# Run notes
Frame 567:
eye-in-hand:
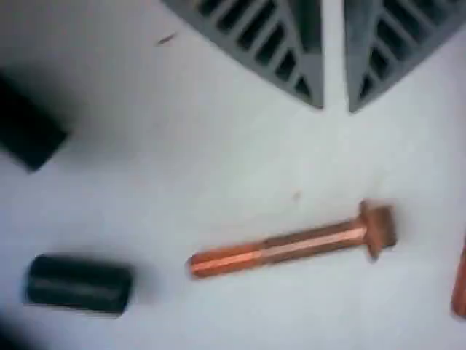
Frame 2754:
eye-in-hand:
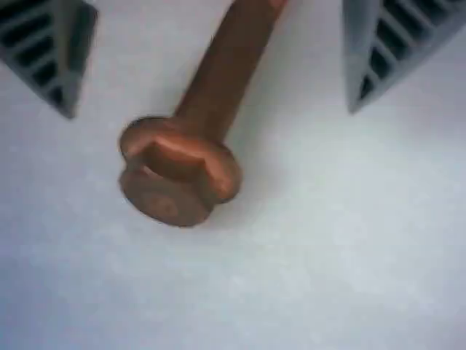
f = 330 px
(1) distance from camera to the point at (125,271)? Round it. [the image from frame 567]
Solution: 21 cm.
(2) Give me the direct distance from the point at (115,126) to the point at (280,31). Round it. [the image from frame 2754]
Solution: 7 cm.
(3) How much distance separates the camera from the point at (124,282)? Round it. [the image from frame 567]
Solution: 20 cm.
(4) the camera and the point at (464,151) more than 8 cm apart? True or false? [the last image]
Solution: True.
